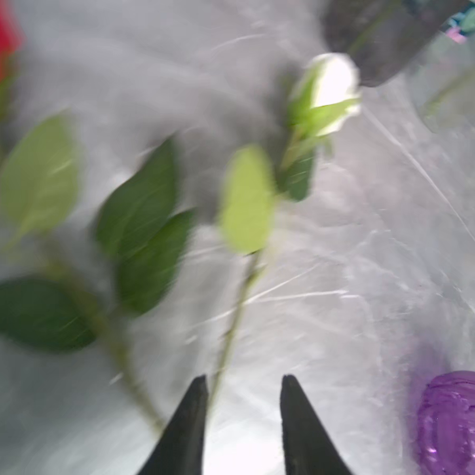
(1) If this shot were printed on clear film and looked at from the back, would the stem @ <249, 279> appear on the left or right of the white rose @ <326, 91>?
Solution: right
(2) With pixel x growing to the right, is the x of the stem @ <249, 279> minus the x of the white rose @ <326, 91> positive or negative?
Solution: negative
